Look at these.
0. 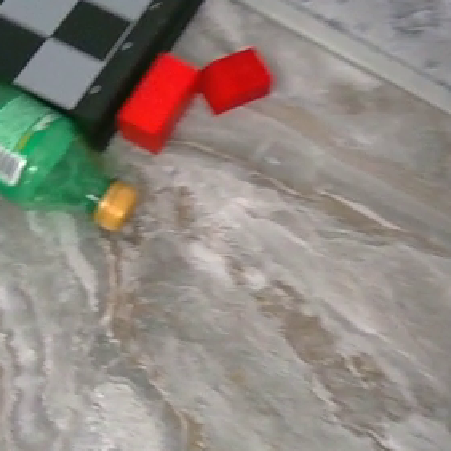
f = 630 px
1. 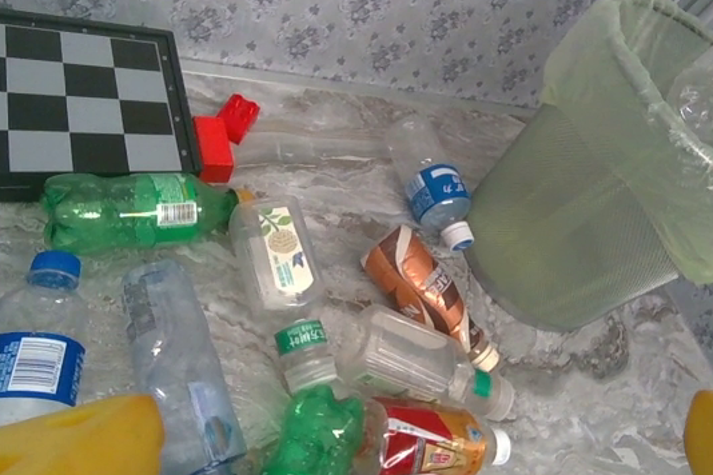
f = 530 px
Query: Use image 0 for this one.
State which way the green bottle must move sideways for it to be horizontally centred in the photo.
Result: right
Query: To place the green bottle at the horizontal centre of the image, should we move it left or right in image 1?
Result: right
